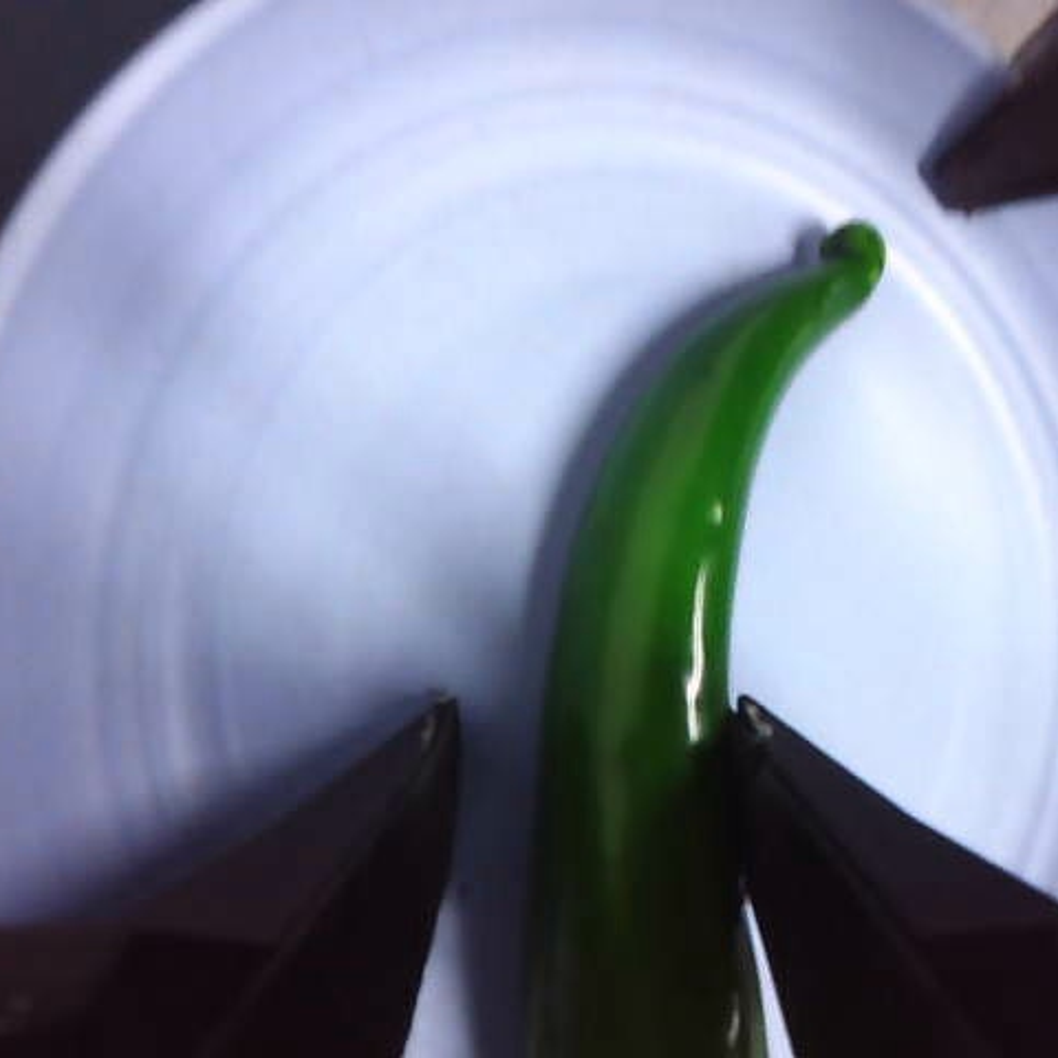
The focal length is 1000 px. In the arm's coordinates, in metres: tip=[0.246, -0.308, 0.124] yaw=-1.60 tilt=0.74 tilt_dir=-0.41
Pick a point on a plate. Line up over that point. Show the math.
Plate: at (311, 329)
Where the gripper would land: (595, 732)
Gap right in the picture ≈ -0.040 m
Gap up in the picture ≈ 0.050 m
Picture right, in the arm's axes = (cos(yaw), sin(yaw)) = (cos(-1.60), sin(-1.60)) = (-0.029, -1.000)
Picture up, in the arm's axes = (-sin(yaw), cos(yaw)) = (1.000, -0.029)
Move = gap right × picture right + gap up × picture up = -0.040 × (-0.029, -1.000) + 0.050 × (1.000, -0.029) = (0.051, 0.039) m
Target = tip + move = (0.246, -0.308) + (0.051, 0.039) = (0.297, -0.269) m
Length of the move = √(0.051² + 0.039²) = 0.064 m
Lined up already (within 0.02 m)? 0.064 ≥ 0.02, so no
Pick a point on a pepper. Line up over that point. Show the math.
Pepper: at (640, 946)
Where the gripper would land: (595, 732)
Gap right in the picture ≈ 0.002 m
Gap up in the picture ≈ -0.026 m
Picture right, in the arm's axes = (cos(yaw), sin(yaw)) = (cos(-1.60), sin(-1.60)) = (-0.029, -1.000)
Picture up, in the arm's axes = (-sin(yaw), cos(yaw)) = (1.000, -0.029)
Move = gap right × picture right + gap up × picture up = 0.002 × (-0.029, -1.000) + (-0.026) × (1.000, -0.029) = (-0.026, -0.001) m
Target = tip + move = (0.246, -0.308) + (-0.026, -0.001) = (0.220, -0.309) m
Length of the move = √((-0.026)² + (-0.001)²) = 0.026 m
Lined up already (within 0.02 m)? 0.026 ≥ 0.02, so no
